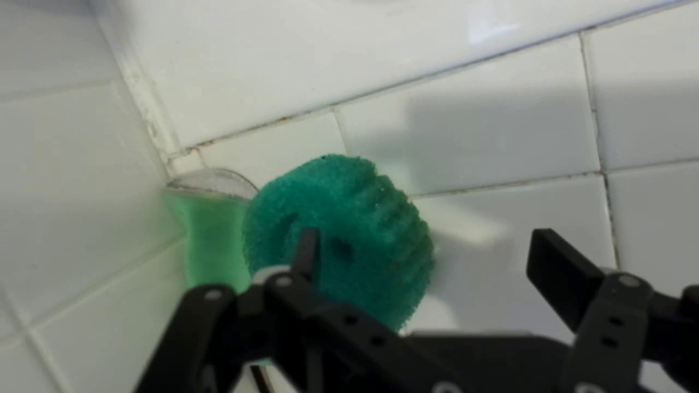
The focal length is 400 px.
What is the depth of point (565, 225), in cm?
17.4
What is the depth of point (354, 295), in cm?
17.9
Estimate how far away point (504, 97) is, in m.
0.168
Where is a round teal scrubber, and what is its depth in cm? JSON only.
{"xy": [331, 195], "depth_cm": 17.1}
